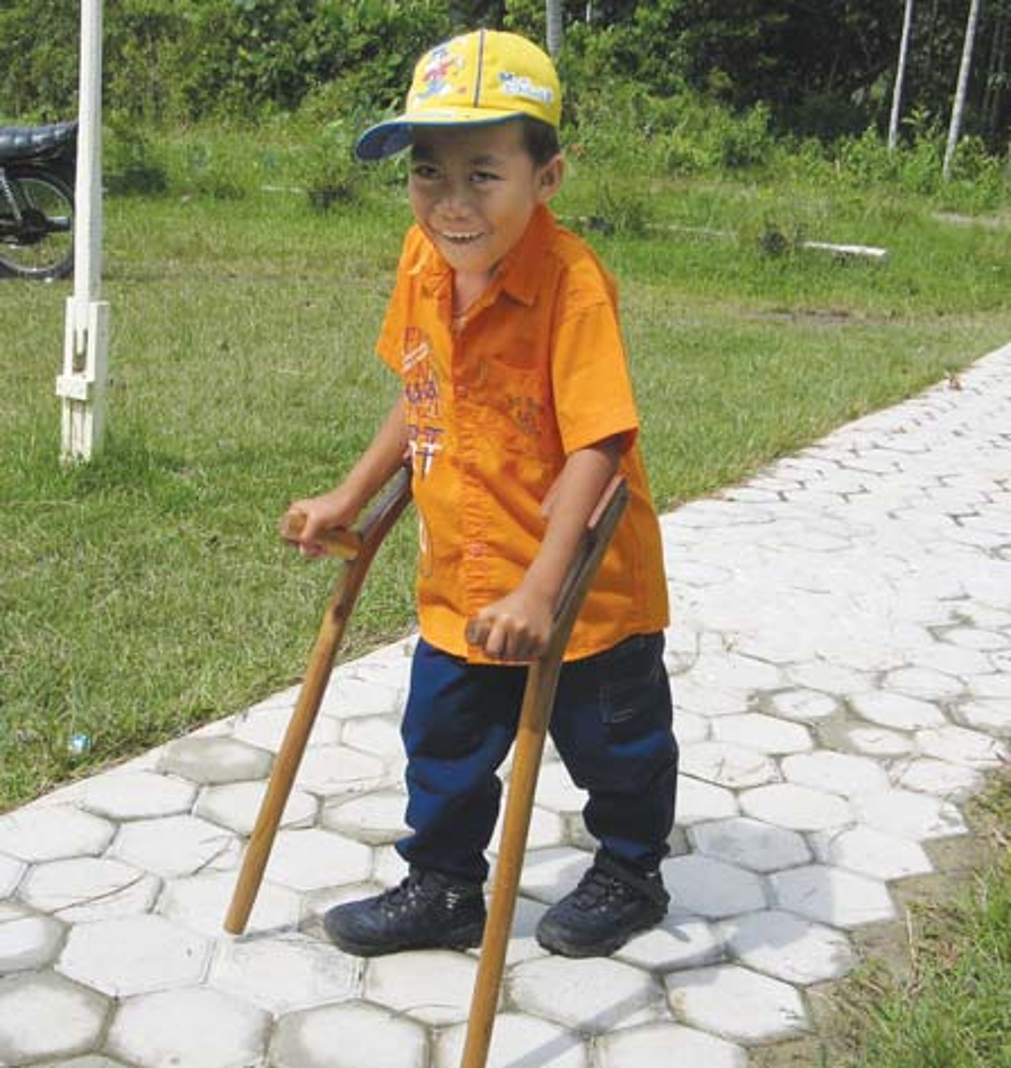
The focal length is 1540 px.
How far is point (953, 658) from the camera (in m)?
4.160
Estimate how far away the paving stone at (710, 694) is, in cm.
382.6
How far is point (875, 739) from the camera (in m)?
3.602
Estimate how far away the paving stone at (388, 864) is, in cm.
291.6
